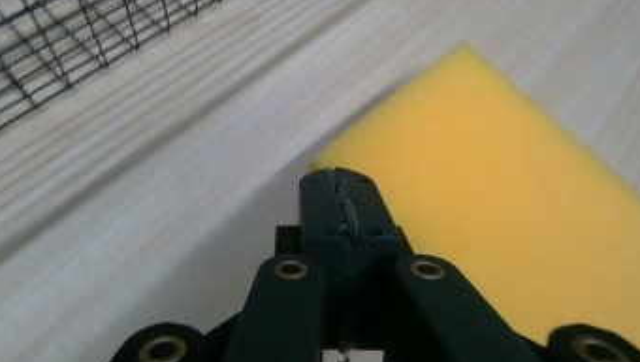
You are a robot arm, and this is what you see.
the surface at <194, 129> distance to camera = 0.141 m
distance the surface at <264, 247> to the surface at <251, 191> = 0.020 m
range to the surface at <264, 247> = 0.129 m
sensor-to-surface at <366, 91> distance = 0.160 m
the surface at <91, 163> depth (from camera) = 0.129 m
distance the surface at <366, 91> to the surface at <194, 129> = 0.067 m
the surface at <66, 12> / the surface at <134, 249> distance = 0.098 m
